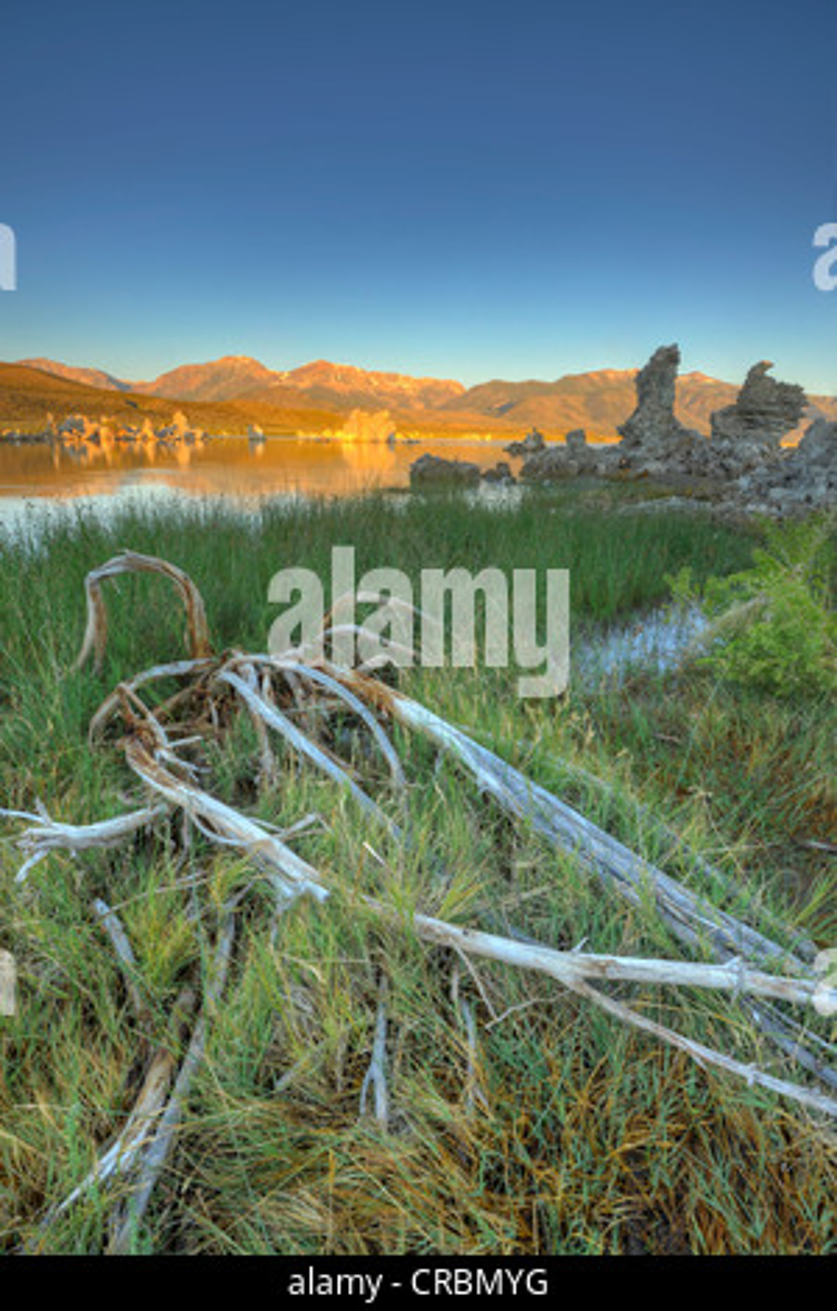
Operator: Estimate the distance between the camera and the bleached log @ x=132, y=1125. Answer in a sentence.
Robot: Seen from the camera, the bleached log @ x=132, y=1125 lies at a depth of 1.27 meters.
